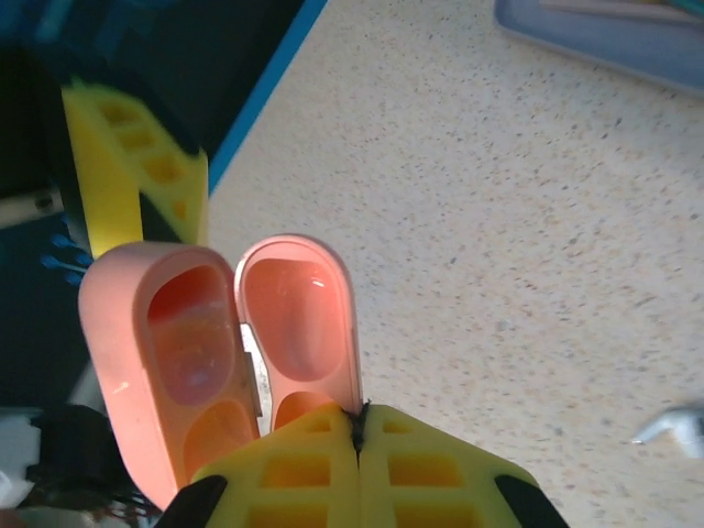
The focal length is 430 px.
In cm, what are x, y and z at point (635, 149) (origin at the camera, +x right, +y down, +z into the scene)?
(17.6, -7.5, 26.7)

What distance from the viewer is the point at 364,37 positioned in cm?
48.3

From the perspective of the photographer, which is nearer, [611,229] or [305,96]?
[611,229]

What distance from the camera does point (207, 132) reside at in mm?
645

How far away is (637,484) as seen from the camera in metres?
0.221

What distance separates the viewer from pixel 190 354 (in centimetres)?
8.4

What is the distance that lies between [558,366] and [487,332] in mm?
50

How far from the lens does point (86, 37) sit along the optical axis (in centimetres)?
51.3

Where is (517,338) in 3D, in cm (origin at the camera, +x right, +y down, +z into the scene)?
(10.8, 4.6, 28.3)

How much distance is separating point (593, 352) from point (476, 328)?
0.075m

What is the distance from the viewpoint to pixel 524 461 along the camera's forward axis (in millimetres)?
259

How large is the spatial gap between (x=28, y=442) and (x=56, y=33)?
0.448 metres

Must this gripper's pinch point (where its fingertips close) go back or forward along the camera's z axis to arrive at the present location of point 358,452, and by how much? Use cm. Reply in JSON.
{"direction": "back", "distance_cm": 2.3}

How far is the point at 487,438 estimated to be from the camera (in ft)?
0.909

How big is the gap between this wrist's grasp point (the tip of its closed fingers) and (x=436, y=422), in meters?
0.230

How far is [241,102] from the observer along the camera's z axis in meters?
0.650

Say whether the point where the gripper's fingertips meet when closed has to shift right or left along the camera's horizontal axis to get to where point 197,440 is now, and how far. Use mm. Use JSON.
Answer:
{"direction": "left", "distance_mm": 32}

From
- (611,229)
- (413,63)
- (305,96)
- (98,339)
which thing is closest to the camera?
(98,339)

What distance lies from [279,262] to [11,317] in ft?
2.424

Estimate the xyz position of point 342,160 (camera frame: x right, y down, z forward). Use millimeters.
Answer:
(-11, -113, 448)

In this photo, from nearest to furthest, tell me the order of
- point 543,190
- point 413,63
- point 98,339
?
point 98,339 < point 543,190 < point 413,63

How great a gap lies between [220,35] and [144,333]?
0.626 m

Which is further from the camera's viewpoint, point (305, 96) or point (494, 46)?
point (305, 96)

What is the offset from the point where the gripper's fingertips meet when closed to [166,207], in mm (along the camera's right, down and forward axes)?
(-50, -51, 19)

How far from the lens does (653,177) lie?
0.838ft

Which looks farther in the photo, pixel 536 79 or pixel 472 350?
pixel 536 79

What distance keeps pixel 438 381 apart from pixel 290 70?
0.454 meters
